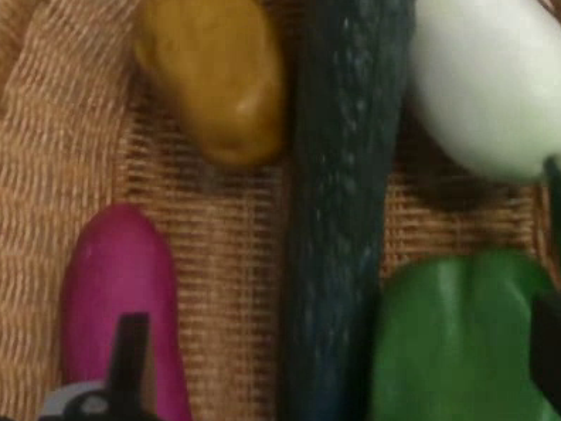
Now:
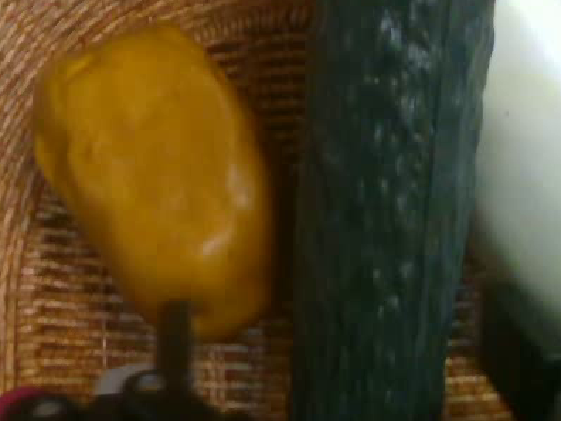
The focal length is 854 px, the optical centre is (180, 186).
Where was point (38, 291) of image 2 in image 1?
[129, 154]
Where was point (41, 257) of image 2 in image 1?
[132, 132]
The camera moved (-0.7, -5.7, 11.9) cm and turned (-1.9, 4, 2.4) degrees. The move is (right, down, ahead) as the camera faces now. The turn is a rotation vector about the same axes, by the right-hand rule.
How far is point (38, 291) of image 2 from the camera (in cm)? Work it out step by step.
In image 1: (129, 154)
Lens distortion: small
Corrected for the turn = (129, 154) rotated by (1.9, -4, -2.4) degrees = (67, 129)
Parallax in y = 129 - 291 = -162 px
Pixels from centre = 129 - 186 = -57 px
Depth = (focal length * move down - pixels from centre * move ahead) / parallax = (854 * (-5.7) - (-57) * 11.9) / (-162) = (-4867.8 - (-678.3)) / (-162) = -4189.5 / (-162) = 25.9 cm
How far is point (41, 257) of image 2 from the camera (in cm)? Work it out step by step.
In image 1: (132, 132)
Lens distortion: small
Corrected for the turn = (132, 132) rotated by (1.9, -4, -2.4) degrees = (69, 106)
Parallax in y = 106 - 257 = -151 px
Pixels from centre = 106 - 186 = -80 px
Depth = (focal length * move down - pixels from centre * move ahead) / parallax = (854 * (-5.7) - (-80) * 11.9) / (-151) = (-4867.8 - (-952)) / (-151) = -3915.8 / (-151) = 25.9 cm
